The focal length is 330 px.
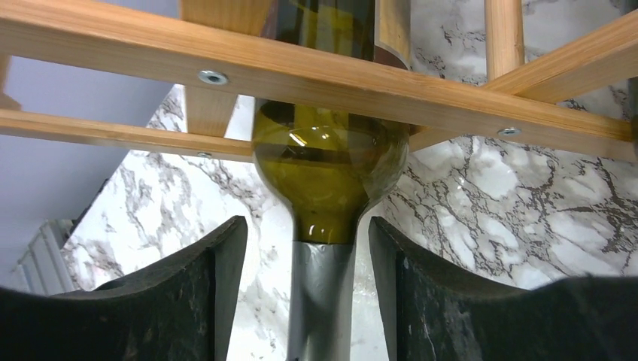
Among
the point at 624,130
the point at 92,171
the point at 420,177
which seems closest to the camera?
the point at 624,130

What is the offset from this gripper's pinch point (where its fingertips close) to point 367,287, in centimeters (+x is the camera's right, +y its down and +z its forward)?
(3.6, 5.1, 6.9)

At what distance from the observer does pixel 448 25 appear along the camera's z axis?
224 mm

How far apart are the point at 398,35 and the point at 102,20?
0.367 ft

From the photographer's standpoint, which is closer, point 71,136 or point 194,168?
point 71,136

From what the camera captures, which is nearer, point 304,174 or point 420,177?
point 304,174

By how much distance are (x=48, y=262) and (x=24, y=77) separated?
0.227 m

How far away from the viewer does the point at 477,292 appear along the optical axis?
6.3 centimetres

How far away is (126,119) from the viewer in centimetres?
37.0

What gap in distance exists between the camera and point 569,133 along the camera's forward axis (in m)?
0.118

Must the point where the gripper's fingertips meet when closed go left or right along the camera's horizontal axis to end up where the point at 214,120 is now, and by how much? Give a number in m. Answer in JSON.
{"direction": "left", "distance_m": 0.046}

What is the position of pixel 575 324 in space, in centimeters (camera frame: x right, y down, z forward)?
(2.7, 1.5, 3.4)

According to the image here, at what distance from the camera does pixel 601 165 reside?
174 millimetres

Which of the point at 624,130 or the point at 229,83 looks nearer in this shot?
the point at 229,83

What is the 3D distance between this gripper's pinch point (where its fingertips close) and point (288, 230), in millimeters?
106

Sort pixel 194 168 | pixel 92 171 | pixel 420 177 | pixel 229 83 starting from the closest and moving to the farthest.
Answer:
pixel 229 83 < pixel 420 177 < pixel 194 168 < pixel 92 171

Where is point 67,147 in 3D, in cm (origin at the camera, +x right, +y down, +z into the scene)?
(-27.5, -3.9, 35.0)

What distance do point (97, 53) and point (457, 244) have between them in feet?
0.642

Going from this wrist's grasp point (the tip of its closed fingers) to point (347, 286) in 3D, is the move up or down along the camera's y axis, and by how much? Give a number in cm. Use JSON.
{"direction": "down", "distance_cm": 2.5}

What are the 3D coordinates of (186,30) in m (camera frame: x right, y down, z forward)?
(-0.033, -0.037, 0.079)

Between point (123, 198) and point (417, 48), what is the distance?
32.5 centimetres

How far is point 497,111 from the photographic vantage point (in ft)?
0.348

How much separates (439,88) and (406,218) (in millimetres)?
128

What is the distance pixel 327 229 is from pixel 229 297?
4.6 cm

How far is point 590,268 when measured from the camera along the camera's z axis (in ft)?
0.554

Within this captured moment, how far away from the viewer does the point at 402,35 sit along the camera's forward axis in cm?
14.6

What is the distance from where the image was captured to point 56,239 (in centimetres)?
39.7
